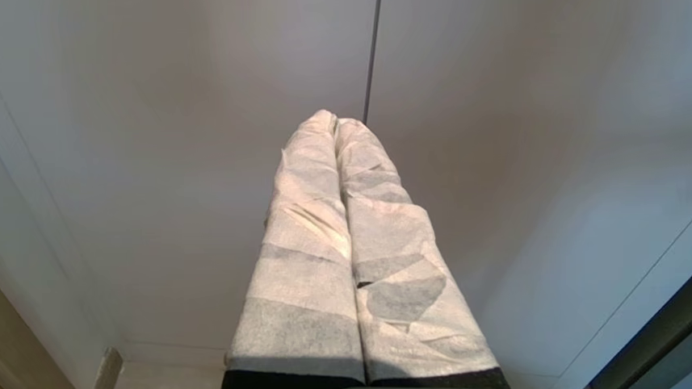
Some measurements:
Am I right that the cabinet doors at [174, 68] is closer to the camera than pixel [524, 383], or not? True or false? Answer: True
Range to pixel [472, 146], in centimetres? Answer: Approximately 67 centimetres
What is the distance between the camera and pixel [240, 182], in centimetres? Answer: Approximately 75 centimetres
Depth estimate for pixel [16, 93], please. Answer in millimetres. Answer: Approximately 648 millimetres
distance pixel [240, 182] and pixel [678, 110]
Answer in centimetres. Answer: Approximately 54 centimetres
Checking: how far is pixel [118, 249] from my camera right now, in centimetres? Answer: Approximately 90 centimetres
